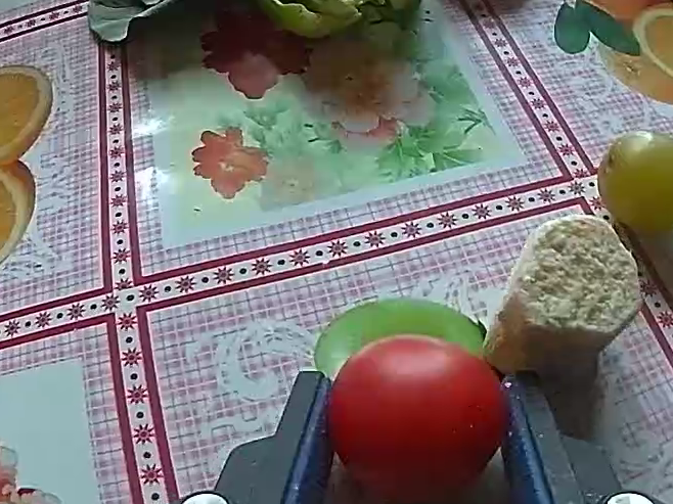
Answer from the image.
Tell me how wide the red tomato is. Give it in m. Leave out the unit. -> 0.031
